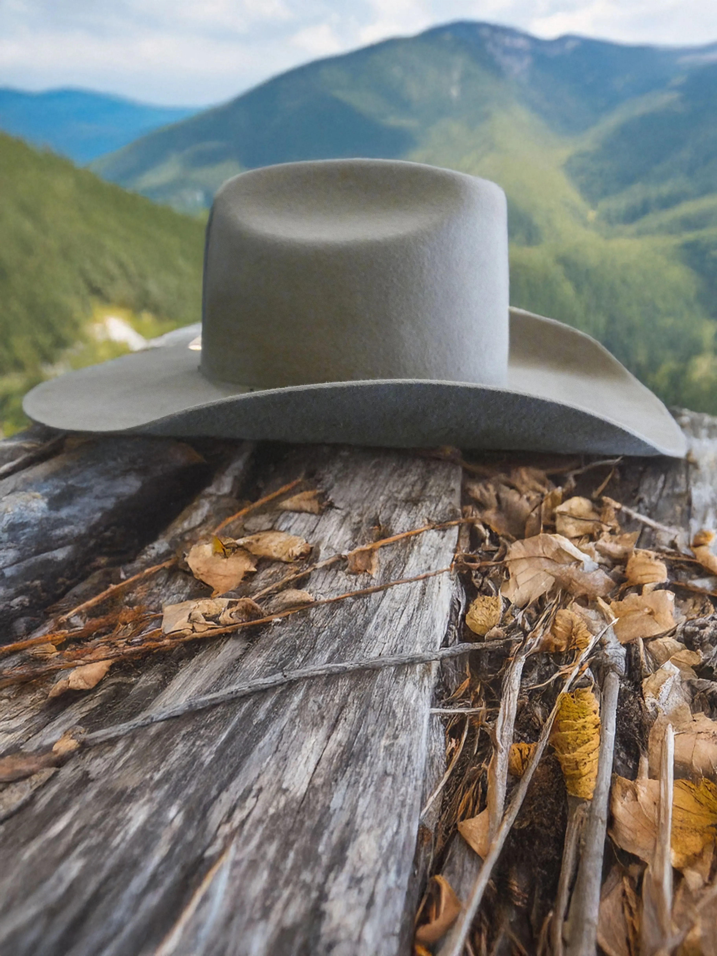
Say which is nearer to the lens: the dried leaf at column 551, row 570 or the brown dried leaf at column 577, row 741. The brown dried leaf, I think.
quick q: the dried plant stem at column 278, row 681 under 30 cm from the cam? Yes
Is the surface at column 467, row 732 or the creased hat crown at column 357, row 274 the nearer one? Pretty sure it's the surface at column 467, row 732.
Between the dried plant stem at column 278, row 681 and the dried leaf at column 551, row 570, how far is it? Somewhere around 13.7 cm.
